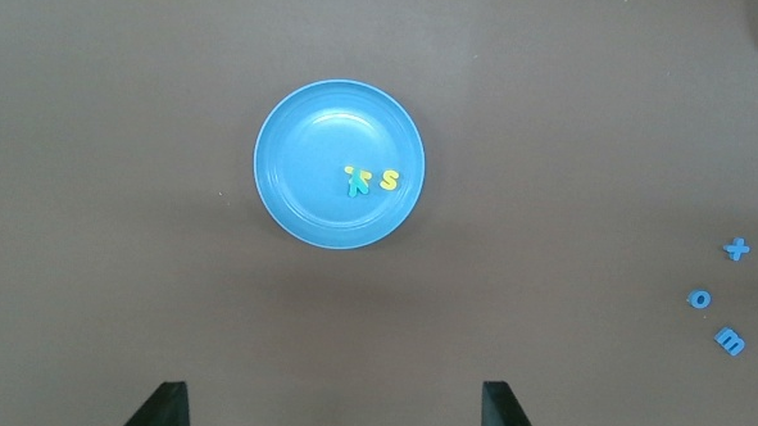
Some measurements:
The gap between the jaw tips and the blue plate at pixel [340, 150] is about 44.7 cm.
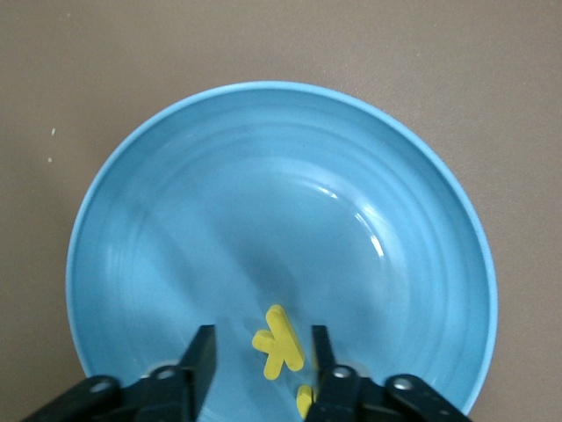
The gap between the jaw tips and the blue plate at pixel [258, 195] is about 7.2 cm.
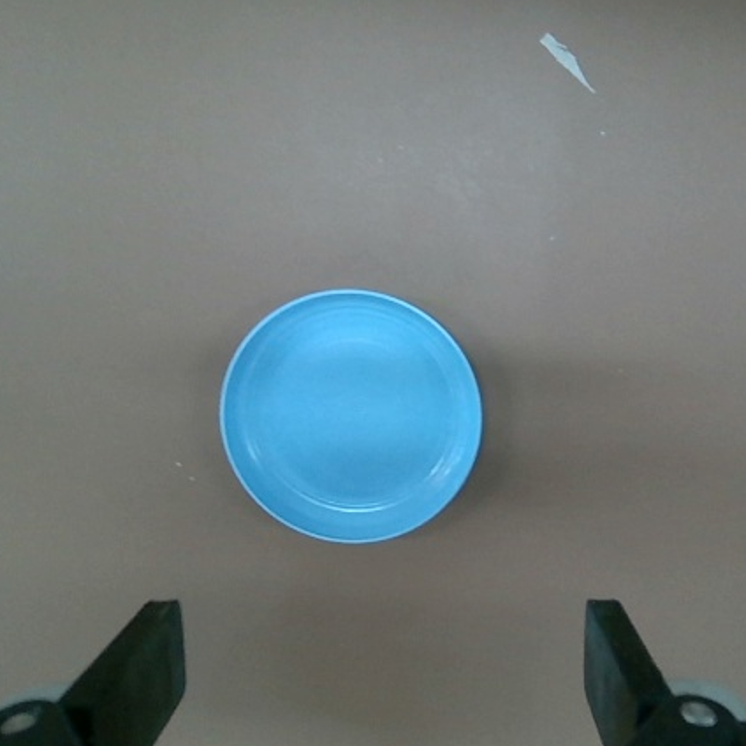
The gap between the jaw tips and the blue plate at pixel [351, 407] is about 37.4 cm.
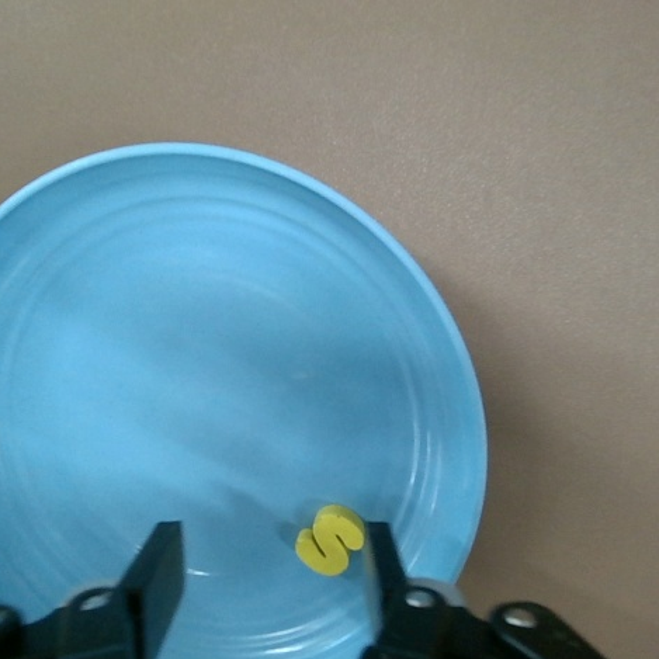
The gap between the jaw tips and the blue plate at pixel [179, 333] is about 8.0 cm.
